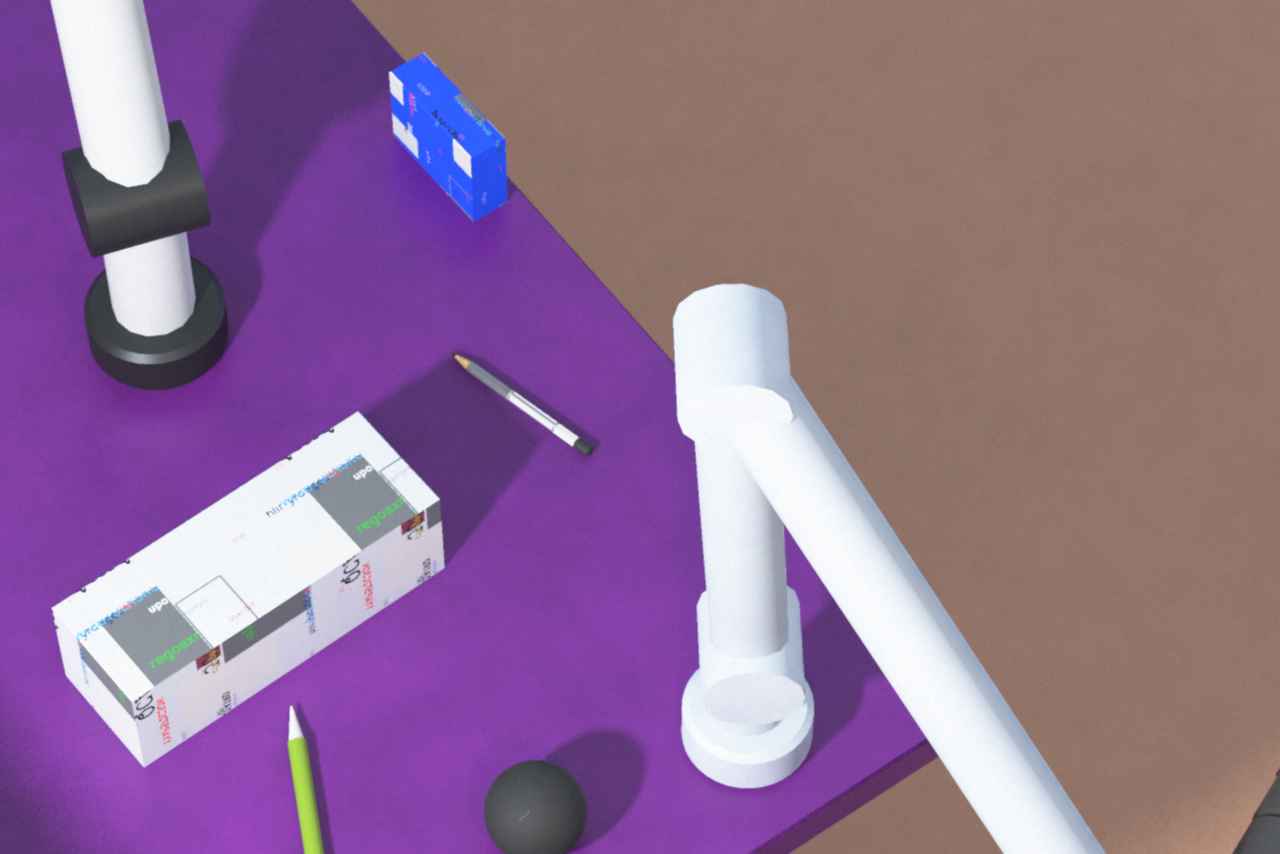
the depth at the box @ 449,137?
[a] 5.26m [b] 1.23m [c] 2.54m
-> [c] 2.54m
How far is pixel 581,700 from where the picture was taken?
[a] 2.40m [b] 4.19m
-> [a] 2.40m
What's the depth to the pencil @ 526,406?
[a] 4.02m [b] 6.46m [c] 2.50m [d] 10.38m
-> [c] 2.50m
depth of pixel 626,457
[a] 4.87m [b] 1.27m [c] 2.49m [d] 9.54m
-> [c] 2.49m
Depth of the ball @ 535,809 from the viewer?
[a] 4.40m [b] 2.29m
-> [b] 2.29m
